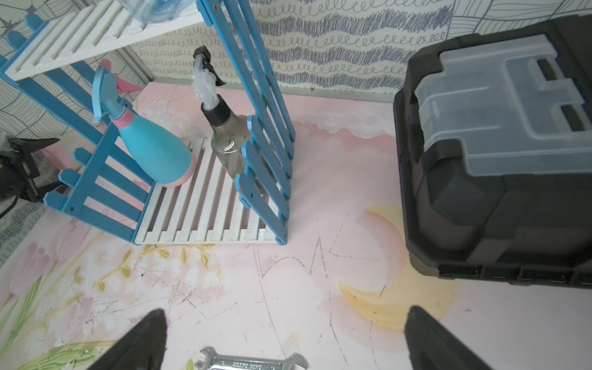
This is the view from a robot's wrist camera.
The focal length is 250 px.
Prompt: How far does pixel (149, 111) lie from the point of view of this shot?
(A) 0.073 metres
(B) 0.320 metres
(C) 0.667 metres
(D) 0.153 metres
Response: (C)

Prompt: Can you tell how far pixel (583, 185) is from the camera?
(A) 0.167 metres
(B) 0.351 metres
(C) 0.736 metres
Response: (A)

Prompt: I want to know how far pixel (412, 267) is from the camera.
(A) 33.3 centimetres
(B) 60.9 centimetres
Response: (A)

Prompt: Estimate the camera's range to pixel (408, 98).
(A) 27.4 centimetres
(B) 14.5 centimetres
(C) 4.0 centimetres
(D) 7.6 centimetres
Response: (A)

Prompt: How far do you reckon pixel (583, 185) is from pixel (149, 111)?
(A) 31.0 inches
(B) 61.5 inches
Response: (A)

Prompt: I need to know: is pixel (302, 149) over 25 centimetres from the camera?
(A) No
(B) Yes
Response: (B)

